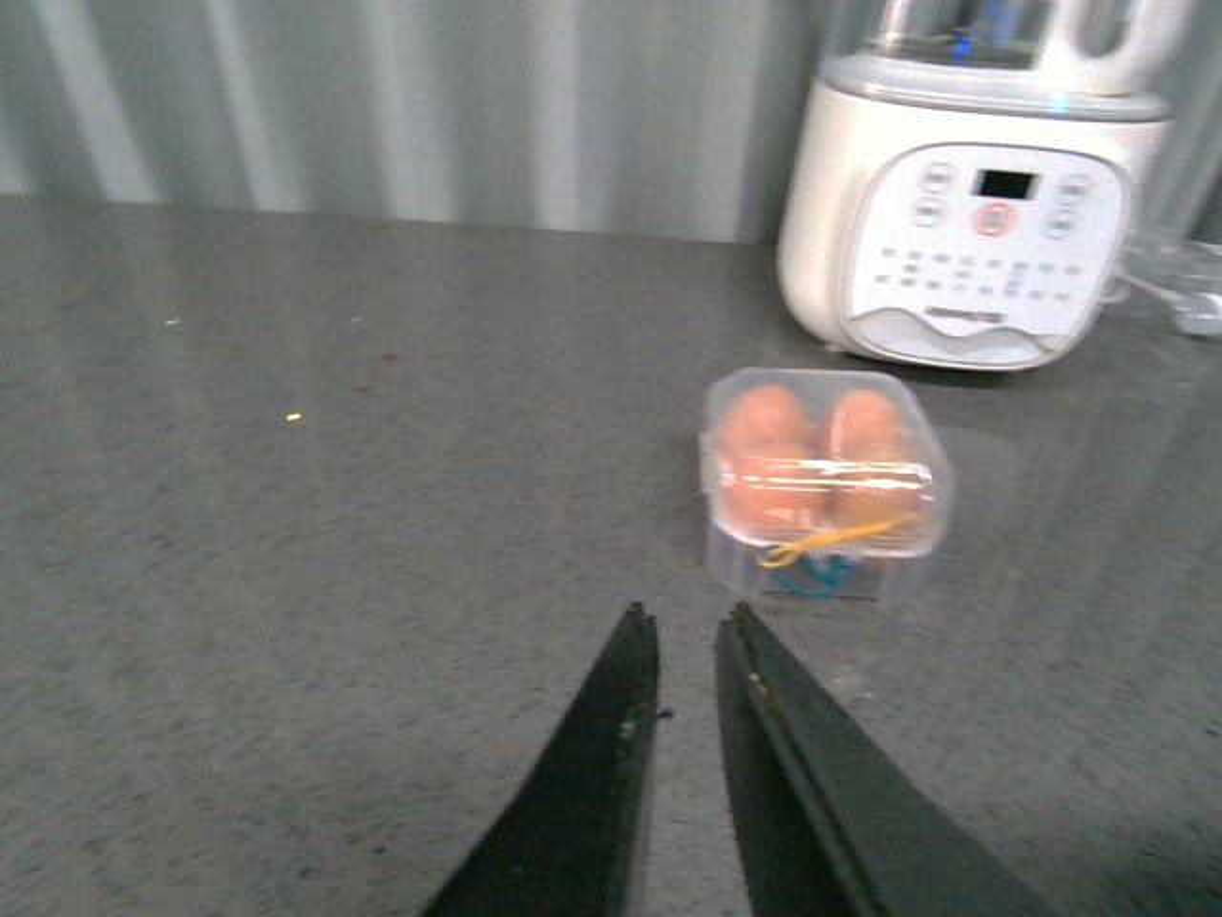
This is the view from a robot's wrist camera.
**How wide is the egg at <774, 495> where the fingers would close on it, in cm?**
3.9 centimeters

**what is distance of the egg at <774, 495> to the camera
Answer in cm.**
31.0 centimeters

